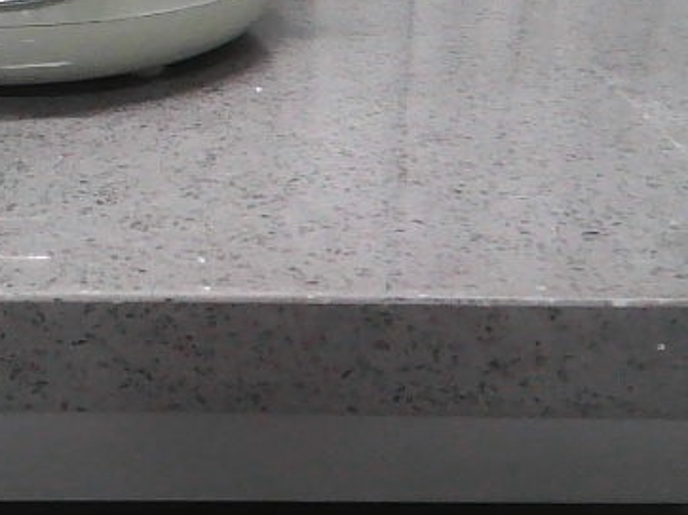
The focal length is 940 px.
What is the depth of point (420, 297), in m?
0.251
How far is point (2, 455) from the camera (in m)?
0.296
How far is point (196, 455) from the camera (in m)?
0.296
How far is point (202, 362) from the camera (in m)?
0.259
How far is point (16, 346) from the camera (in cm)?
25.7
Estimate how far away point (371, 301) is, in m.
0.250
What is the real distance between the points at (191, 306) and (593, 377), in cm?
11.3
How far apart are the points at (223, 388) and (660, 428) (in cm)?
14.1
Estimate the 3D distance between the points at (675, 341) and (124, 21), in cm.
21.3
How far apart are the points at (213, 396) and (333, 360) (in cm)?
3.5
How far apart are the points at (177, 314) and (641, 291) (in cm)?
12.5
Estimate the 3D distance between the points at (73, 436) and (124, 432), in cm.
1.6
